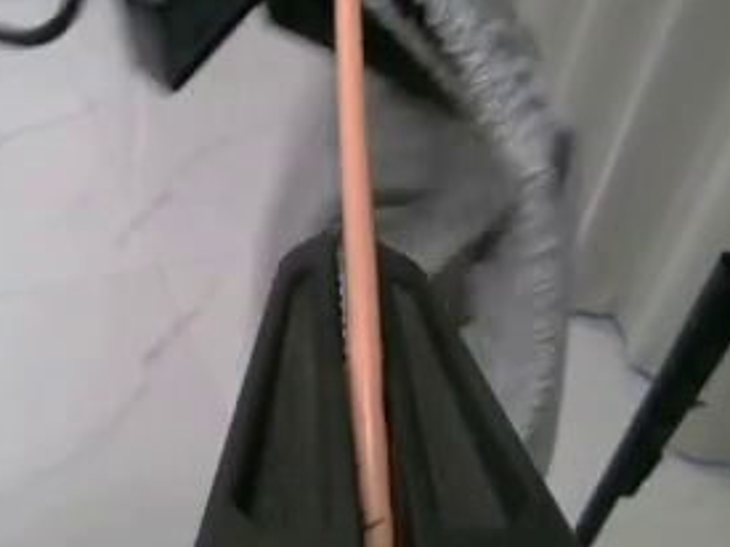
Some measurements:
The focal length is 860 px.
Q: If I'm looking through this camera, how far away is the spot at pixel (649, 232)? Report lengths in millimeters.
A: 1674mm.
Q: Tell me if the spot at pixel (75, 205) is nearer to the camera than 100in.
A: Yes.
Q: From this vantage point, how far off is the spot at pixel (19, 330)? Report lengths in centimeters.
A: Depth: 150.9cm.
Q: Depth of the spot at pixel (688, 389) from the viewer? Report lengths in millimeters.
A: The depth is 784mm.
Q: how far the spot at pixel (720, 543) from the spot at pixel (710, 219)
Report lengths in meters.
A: Roughly 0.534m in a straight line.
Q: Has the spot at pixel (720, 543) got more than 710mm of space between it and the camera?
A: Yes.
